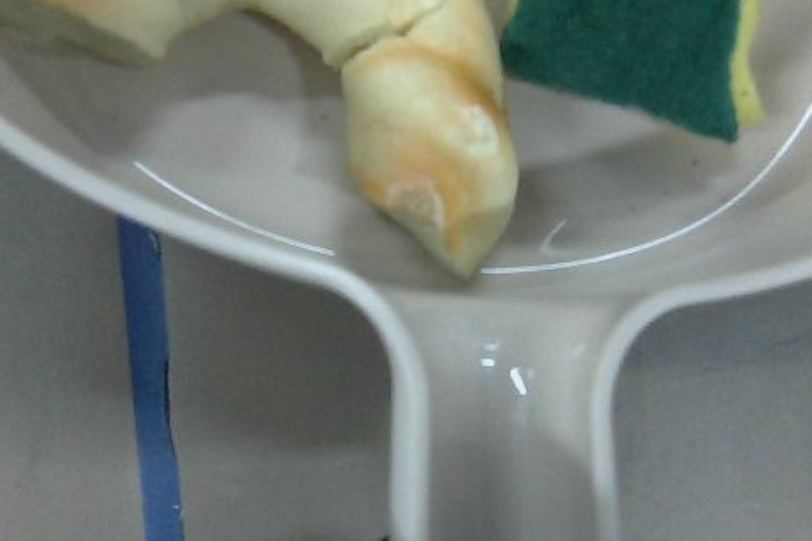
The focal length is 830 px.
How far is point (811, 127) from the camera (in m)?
0.182
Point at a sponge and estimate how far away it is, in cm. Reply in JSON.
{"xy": [634, 13], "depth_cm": 17.0}
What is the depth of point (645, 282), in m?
0.149
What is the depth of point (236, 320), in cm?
21.2
